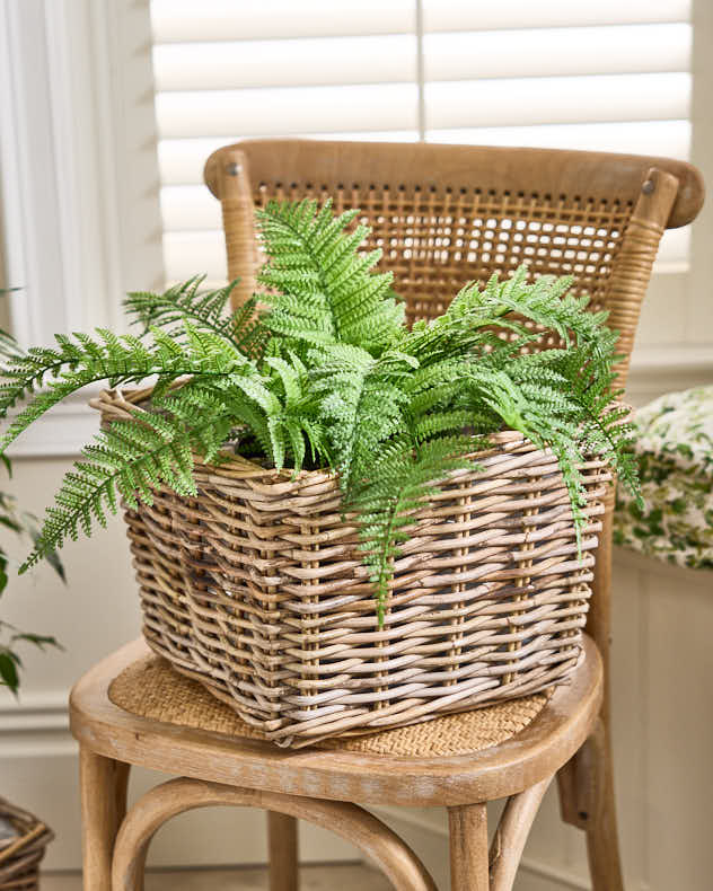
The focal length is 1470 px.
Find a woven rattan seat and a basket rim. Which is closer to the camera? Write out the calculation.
Woven rattan seat: pixel (217, 716), depth ~ 113.8 cm
Basket rim: pixel (252, 469), depth ~ 99.5 cm
Depths: 99.5 < 113.8
Closer: basket rim
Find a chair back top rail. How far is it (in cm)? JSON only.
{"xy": [461, 169], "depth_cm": 146.6}
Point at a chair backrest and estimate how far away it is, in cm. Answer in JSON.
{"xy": [473, 214], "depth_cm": 146.3}
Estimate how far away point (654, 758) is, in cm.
161.3
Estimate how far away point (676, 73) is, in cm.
166.7
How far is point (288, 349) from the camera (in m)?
1.065
